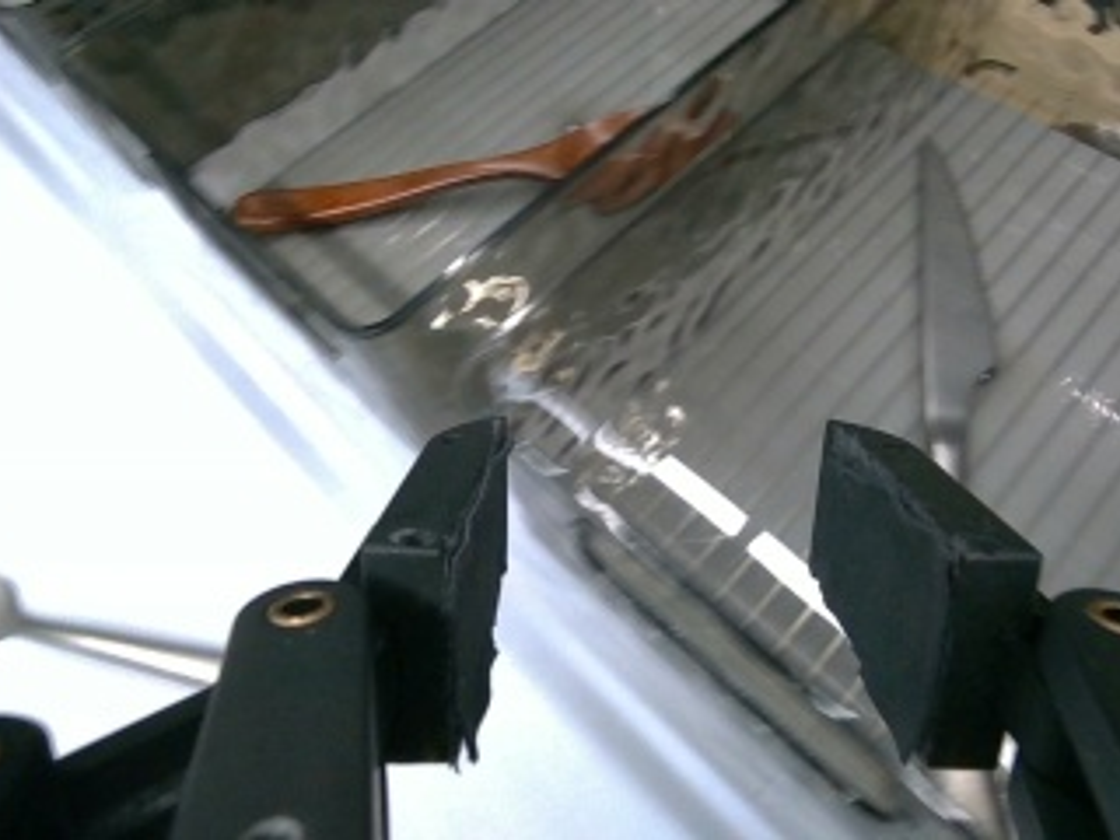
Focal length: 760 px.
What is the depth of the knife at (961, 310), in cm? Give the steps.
Real size ≈ 2.0 cm
Endpoints: (920, 312), (987, 310)
Apparent size = √((987 − 920)² + (312 − 310)²) = 67 px
Depth = focal length × real size ÷ apparent size = 760 × 2.0 ÷ 67 = 22.7 cm
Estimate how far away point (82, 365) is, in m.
0.269
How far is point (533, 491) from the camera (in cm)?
23.0
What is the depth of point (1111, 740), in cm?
5.3
